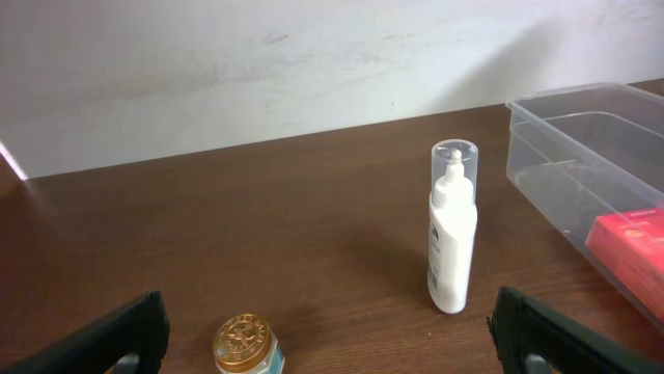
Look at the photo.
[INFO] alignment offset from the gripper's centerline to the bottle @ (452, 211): right: 81 millimetres and down: 41 millimetres
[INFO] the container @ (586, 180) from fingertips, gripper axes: right: 217 millimetres, down: 47 millimetres and forward: 188 millimetres
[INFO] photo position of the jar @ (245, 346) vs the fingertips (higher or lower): lower
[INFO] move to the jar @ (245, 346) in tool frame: left: 56 millimetres, down: 117 millimetres and forward: 80 millimetres
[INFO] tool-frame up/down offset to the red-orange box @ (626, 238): down: 74 millimetres
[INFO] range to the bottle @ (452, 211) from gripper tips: 154 millimetres
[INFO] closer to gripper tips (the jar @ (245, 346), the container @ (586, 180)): the jar
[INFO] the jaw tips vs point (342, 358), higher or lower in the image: higher
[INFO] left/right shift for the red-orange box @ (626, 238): right: 225 millimetres
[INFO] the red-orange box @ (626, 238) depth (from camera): 254 millimetres
